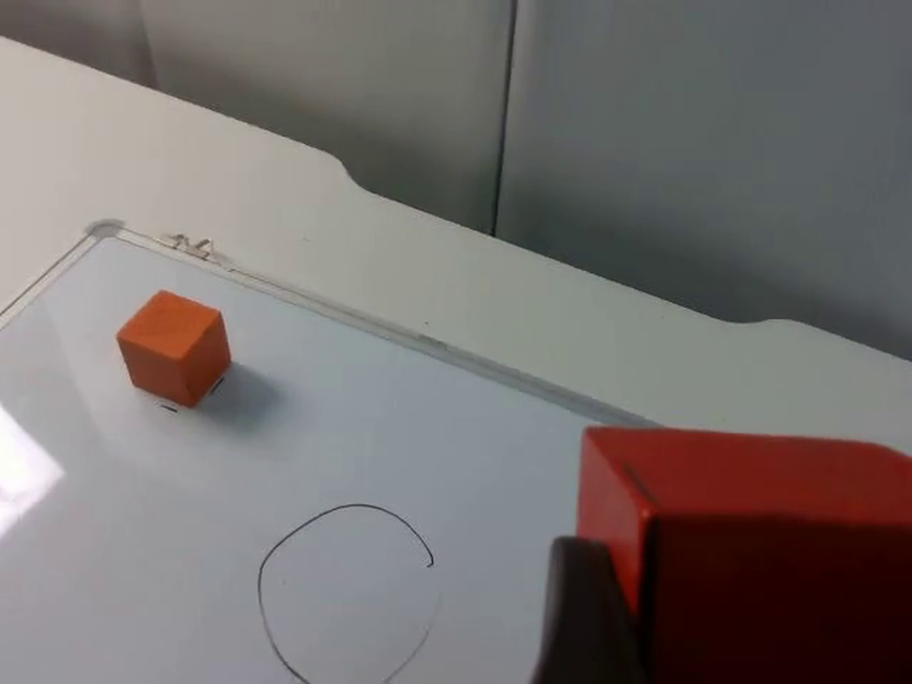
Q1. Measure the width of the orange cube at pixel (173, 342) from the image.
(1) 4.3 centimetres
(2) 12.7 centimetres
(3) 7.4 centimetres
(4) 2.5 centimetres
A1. (3)

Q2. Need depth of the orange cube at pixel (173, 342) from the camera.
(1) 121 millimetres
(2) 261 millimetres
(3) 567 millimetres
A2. (3)

